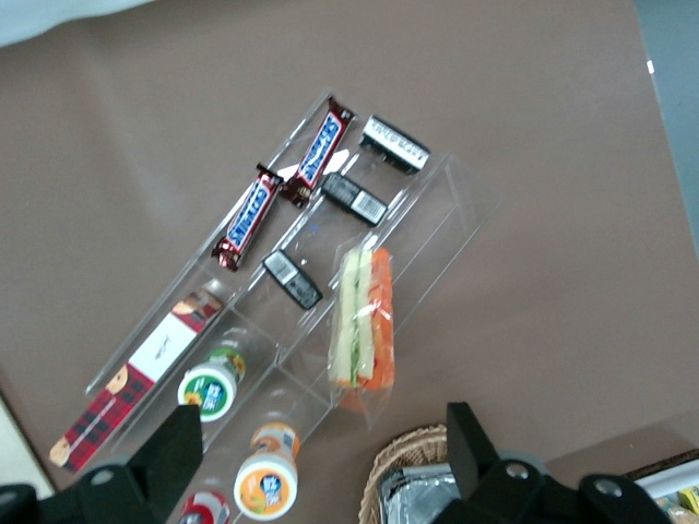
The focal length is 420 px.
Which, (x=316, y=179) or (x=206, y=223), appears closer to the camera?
(x=316, y=179)

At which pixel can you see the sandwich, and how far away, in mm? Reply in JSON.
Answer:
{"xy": [362, 320], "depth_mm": 376}

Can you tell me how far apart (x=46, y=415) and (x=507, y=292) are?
67.3 centimetres

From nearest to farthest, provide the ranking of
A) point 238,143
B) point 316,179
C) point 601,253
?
point 316,179, point 238,143, point 601,253

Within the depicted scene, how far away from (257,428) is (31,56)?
58.2 centimetres

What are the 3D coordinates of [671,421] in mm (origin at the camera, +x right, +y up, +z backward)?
(484, -244, -637)

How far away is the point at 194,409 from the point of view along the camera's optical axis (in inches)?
5.39

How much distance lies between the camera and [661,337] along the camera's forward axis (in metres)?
0.625

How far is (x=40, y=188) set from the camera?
0.558 meters

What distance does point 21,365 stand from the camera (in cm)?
57.4

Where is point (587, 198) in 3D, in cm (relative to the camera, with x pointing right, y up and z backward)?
(33.5, 9.3, -60.2)

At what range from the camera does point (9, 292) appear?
1.855 ft

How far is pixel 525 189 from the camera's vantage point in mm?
596

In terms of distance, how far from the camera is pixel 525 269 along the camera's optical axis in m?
0.606

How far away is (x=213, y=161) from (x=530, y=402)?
572mm

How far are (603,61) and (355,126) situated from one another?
36.2 centimetres

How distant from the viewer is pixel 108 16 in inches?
21.49

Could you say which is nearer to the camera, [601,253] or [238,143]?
[238,143]
